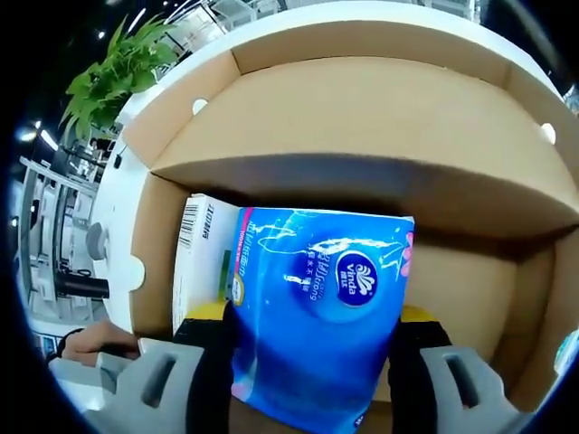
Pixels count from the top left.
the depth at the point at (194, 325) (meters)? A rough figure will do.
0.07
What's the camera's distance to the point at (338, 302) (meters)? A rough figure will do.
0.08
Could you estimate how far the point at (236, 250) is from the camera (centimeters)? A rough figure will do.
10
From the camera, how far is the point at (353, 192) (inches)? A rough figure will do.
3
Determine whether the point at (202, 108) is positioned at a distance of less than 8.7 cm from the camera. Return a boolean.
False
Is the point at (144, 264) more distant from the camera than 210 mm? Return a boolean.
False
